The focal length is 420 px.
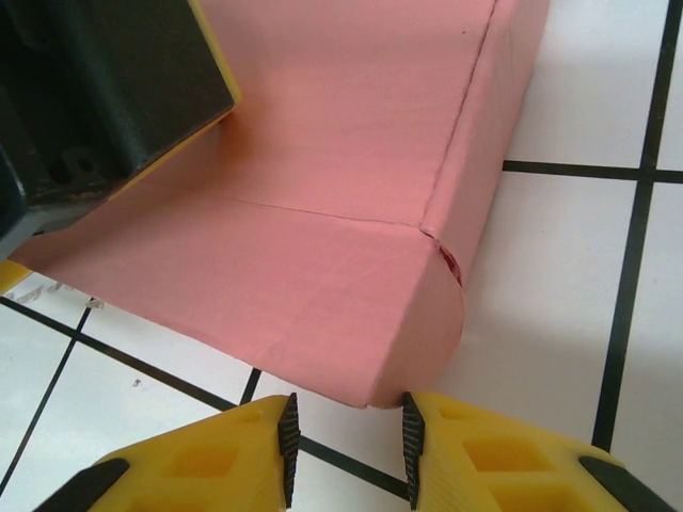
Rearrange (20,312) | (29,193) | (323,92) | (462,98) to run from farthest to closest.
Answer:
(20,312), (323,92), (462,98), (29,193)

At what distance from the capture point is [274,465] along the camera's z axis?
0.07 metres

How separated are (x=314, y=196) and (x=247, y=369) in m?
0.07

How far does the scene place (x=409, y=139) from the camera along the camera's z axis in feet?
0.33

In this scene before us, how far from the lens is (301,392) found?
0.13m

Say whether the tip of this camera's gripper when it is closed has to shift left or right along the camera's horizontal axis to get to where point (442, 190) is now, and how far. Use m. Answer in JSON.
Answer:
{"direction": "right", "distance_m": 0.020}

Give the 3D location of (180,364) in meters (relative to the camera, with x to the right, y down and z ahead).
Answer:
(-0.060, 0.039, 0.157)

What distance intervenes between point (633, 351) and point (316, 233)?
0.270 ft

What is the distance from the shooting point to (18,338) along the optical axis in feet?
0.67

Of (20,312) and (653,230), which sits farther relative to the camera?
(20,312)

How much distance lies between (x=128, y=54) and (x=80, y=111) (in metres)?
0.02

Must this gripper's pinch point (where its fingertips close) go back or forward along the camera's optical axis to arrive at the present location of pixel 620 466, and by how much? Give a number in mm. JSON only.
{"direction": "back", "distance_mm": 33}

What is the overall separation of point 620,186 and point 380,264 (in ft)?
0.26

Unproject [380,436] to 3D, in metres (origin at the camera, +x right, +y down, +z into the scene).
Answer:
(0.011, 0.050, 0.118)

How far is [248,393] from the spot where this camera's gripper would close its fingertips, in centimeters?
5.9

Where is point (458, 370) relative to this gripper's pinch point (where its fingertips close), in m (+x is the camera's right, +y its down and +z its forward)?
(0.030, -0.004, 0.024)

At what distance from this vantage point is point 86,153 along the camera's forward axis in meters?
0.07

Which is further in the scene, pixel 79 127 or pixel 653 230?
pixel 653 230

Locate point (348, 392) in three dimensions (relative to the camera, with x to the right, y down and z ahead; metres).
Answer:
(0.001, 0.025, 0.079)

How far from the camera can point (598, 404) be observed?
0.331 ft

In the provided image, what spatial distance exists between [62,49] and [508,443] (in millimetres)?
104

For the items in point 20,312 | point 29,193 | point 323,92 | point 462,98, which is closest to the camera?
point 29,193

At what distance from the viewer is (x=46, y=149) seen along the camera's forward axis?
0.231 feet

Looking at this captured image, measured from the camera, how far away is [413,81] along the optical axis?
105 mm

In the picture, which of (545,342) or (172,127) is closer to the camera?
(172,127)

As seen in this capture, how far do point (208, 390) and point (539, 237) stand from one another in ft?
0.39

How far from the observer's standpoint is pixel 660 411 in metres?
0.10
